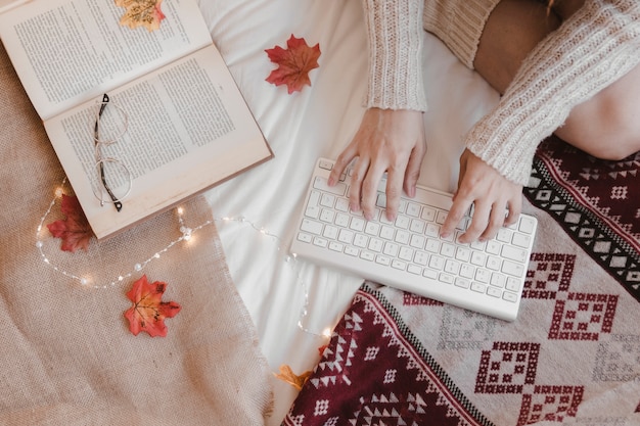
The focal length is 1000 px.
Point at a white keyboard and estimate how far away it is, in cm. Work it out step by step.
Pixel: (415, 248)
Edges: (301, 214), (523, 279)
Size in pixels = sqrt((523 - 301)^2 + (279 - 214)^2) = 231 px
Real size ≈ 27.0 cm
Distance = focal length * real size / size in pixels = 1000 * 27.0 / 231 = 116.9 cm
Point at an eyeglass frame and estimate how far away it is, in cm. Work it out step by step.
Pixel: (104, 159)
Edges: (103, 94), (117, 210)
Size in pixels = sqrt((117 - 103)^2 + (210 - 94)^2) = 117 px
Real size ≈ 13.9 cm
Distance = focal length * real size / size in pixels = 1000 * 13.9 / 117 = 118.8 cm
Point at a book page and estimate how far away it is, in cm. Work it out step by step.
Pixel: (162, 139)
Edges: (70, 180), (243, 102)
Size in pixels = sqrt((243 - 70)^2 + (180 - 102)^2) = 190 px
Real size ≈ 23.0 cm
Distance = focal length * real size / size in pixels = 1000 * 23.0 / 190 = 121.1 cm
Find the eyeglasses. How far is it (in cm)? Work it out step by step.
Pixel: (109, 164)
Edges: (105, 93), (118, 210)
Size in pixels = sqrt((118 - 105)^2 + (210 - 93)^2) = 118 px
Real size ≈ 14.2 cm
Distance = focal length * real size / size in pixels = 1000 * 14.2 / 118 = 120.3 cm
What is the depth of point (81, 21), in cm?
122.7
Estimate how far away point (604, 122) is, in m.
1.134
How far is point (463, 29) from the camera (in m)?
1.205
